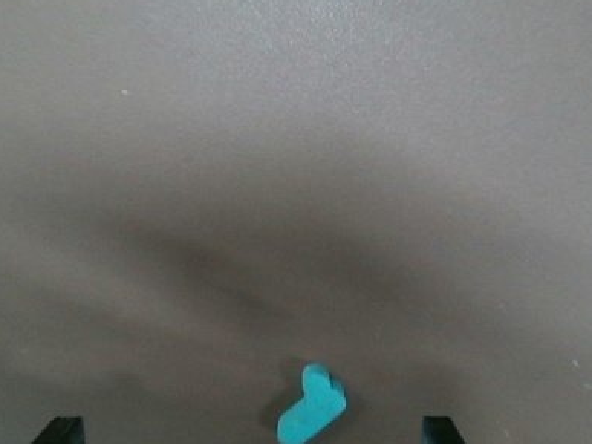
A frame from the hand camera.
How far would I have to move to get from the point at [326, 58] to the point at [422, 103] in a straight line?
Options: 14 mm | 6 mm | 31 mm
31 mm
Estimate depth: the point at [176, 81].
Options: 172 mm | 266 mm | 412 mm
172 mm
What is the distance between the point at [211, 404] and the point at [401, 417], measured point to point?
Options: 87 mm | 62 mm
62 mm
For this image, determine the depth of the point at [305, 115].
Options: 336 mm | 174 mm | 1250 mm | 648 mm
174 mm
